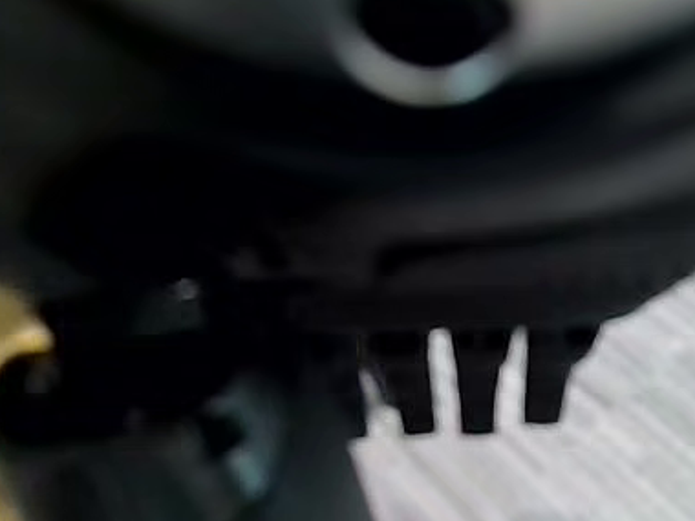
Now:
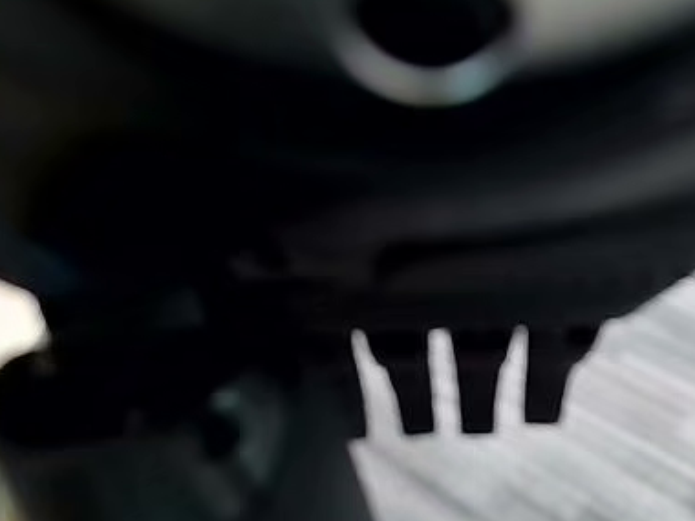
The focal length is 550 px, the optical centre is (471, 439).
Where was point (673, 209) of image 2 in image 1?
on the gripper
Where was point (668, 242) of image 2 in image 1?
on the gripper
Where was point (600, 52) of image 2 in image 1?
on the gripper
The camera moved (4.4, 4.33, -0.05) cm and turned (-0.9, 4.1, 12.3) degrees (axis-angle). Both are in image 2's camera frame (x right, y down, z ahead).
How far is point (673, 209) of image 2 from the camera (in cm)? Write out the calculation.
Same point in image 1: it moves with the camera, so can't triangulate
Depth ≈ 5.5 cm
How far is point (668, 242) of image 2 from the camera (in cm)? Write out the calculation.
Same point in image 1: it moves with the camera, so can't triangulate
Depth ≈ 5.9 cm
